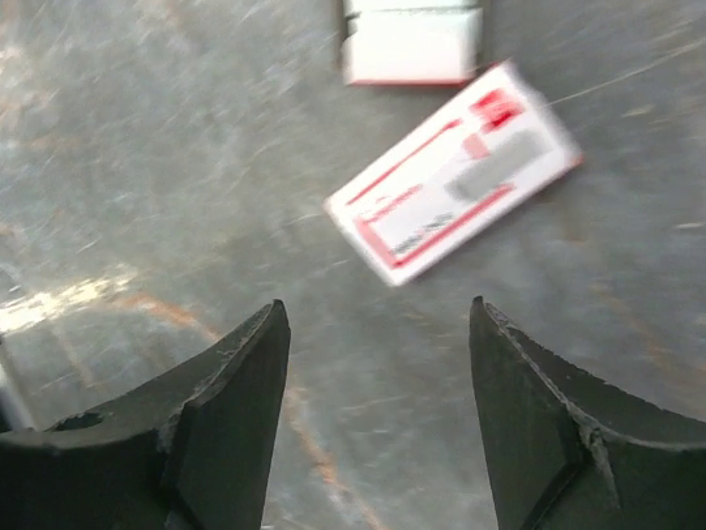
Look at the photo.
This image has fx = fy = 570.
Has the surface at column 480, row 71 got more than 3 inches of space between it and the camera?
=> Yes.
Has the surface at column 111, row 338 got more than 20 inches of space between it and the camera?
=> No.
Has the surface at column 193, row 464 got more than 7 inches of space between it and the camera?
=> No.
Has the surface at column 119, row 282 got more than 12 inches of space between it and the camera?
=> No.
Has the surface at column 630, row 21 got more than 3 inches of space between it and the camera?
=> Yes.
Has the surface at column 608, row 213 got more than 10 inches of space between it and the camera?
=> No.
